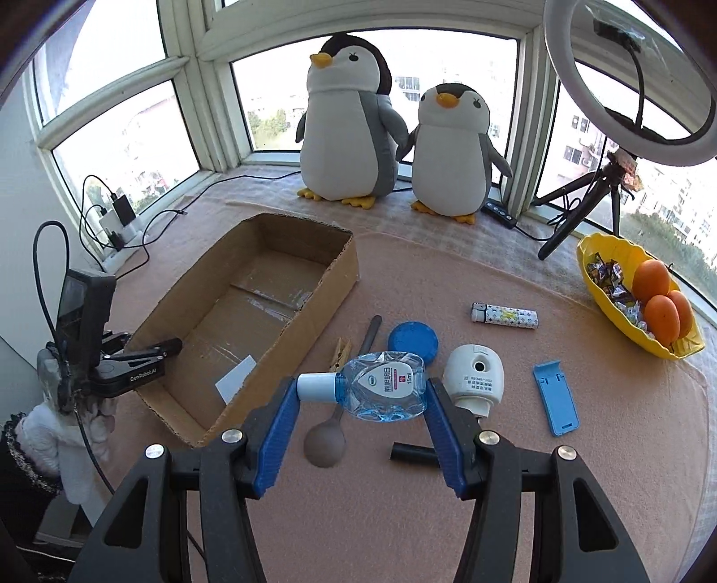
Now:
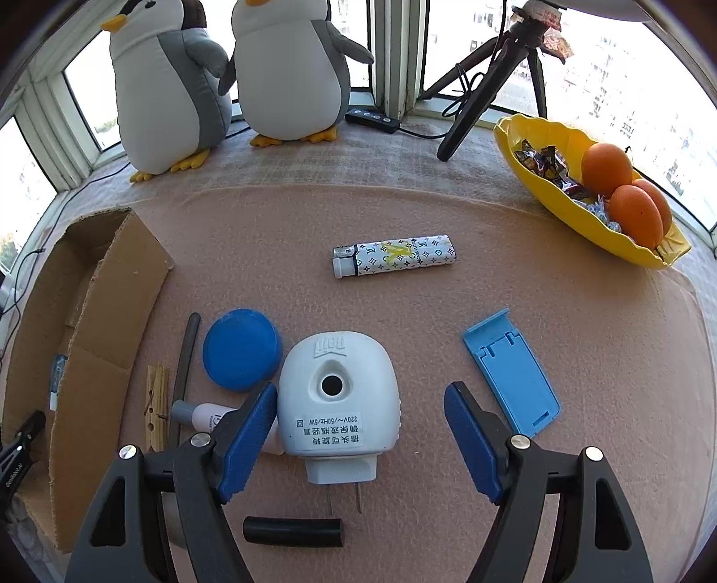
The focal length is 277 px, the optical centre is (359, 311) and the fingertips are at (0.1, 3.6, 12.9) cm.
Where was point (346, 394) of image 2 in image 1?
[486, 371]
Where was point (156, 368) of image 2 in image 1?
[346, 341]
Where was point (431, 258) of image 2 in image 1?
[525, 323]
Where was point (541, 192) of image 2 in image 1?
[596, 295]
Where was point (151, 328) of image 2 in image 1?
[337, 316]
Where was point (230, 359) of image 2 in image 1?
[408, 348]
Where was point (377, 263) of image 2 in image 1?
[496, 318]
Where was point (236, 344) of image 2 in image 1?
[413, 340]
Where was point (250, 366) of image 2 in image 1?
[421, 354]
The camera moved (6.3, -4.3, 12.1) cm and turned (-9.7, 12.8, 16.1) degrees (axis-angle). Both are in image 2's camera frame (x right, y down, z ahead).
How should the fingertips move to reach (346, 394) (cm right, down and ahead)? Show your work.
In image 1: (486, 371)
Lens distortion: small
Corrected for the turn = (486, 371) rotated by (9.7, -12.8, -16.1) degrees = (421, 295)
Parallax in y = 295 - 394 = -99 px
Pixels from centre = 295 - 311 = -16 px
Depth = (focal length × move down - pixels from centre × move ahead) / parallax = (277 × (-4.3) - (-16) × 12.1) / (-99) = (-1191.1 - (-193.6)) / (-99) = -997.5 / (-99) = 10.1 cm
Right of the camera = (x - centre x) × depth / focal length = (346 - 359) × 10.1 / 277 = -0.5 cm
Down from the camera = (y - centre y) × depth / focal length = (394 - 311) × 10.1 / 277 = 3.0 cm
Offset = (right, down, depth) - fingertips = (-0.5, 3.0, 10.1) - (0.1, 3.6, 12.9) = (-0.6, -0.6, -2.8) cm
If I closed now, would that point be between the fingertips? maybe
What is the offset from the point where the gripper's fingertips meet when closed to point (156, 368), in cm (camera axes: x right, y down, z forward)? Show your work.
In image 1: (346, 341)
Lens distortion: too large to triangulate
Depth ≈ 14.7 cm
Right of the camera ≈ -13.7 cm
Down from the camera ≈ 3.8 cm
Offset = (right, down, depth) - fingertips = (-13.7, 3.8, 14.7) - (0.1, 3.6, 12.9) = (-13.8, 0.2, 1.8) cm
If I closed now, would that point be between the fingertips? no
